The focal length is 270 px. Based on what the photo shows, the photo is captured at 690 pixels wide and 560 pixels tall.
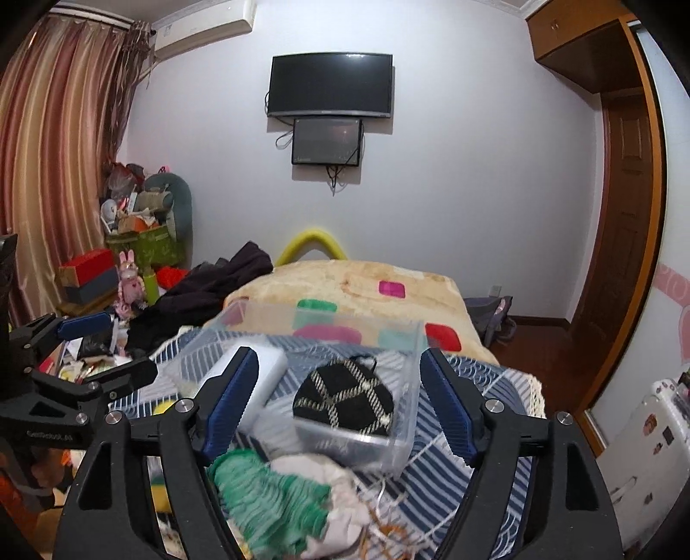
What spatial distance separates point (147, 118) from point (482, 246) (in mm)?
2668

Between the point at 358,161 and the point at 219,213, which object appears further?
the point at 219,213

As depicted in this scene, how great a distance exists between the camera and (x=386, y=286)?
84.8 cm

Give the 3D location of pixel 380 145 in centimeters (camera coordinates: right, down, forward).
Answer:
(25.0, -82.4, 139.4)

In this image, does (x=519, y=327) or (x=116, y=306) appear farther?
(x=519, y=327)

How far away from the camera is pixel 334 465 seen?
18.7cm

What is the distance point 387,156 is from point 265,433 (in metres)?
1.54

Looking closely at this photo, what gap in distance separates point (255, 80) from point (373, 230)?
4.178ft

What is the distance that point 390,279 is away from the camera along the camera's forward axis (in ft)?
2.92

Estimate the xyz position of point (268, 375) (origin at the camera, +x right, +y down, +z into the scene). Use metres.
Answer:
(-0.080, 0.104, 0.291)

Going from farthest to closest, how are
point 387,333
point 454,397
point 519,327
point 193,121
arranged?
point 519,327, point 193,121, point 387,333, point 454,397

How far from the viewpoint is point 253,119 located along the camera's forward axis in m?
1.39

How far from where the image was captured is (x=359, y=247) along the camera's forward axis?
65.09 inches

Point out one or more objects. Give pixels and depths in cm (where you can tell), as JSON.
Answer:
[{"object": "foam block", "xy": [270, 375], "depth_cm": 29.3}, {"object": "box", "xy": [388, 440]}, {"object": "pouch", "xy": [343, 399], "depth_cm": 25.5}, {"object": "white cloth", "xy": [341, 491]}]

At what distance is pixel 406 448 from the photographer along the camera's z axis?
0.541 ft

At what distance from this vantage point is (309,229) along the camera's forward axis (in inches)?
64.59

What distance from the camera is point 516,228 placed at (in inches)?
57.83

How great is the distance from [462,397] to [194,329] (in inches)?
17.97
